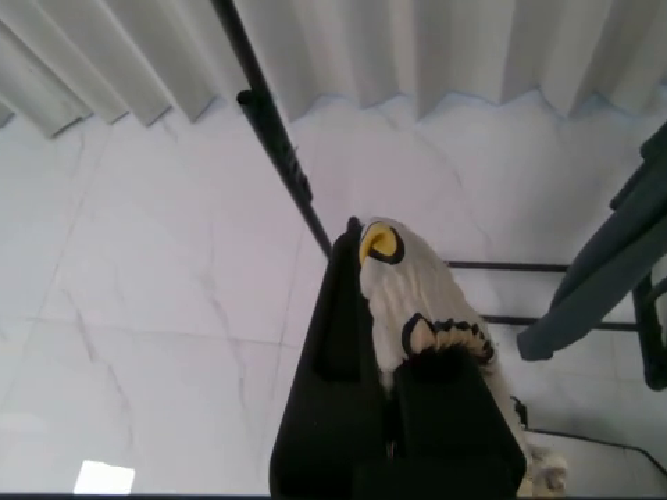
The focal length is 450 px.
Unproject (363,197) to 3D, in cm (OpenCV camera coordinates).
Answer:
(9.0, -15.4, 134.9)

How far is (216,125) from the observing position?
1.563 m

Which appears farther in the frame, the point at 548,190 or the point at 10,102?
the point at 10,102

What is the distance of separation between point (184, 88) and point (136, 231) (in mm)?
498

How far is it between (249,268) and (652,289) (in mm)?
1015

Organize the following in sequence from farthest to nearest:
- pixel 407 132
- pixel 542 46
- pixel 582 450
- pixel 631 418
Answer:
pixel 407 132
pixel 542 46
pixel 631 418
pixel 582 450

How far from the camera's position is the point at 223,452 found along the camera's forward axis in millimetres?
1120

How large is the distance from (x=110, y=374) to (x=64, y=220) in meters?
0.597

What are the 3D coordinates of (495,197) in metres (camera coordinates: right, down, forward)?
(0.455, -0.145, 1.269)

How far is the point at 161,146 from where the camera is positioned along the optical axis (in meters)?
1.572

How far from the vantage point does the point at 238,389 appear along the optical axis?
1182 mm

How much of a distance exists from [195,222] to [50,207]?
571mm

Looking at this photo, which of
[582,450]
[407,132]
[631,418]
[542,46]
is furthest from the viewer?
[407,132]

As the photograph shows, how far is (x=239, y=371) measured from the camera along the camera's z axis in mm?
1201

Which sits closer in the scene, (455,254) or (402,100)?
(455,254)

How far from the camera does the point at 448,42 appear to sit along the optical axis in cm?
123.5

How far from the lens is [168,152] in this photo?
155.4 cm

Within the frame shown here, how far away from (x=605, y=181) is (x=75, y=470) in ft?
5.294

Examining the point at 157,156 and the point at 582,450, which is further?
the point at 157,156

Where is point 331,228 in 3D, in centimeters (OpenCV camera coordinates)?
(-0.5, -6.1, 132.0)

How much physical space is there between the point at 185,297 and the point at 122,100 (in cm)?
71.6

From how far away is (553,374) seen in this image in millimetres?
1058

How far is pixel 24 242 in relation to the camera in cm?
151.8
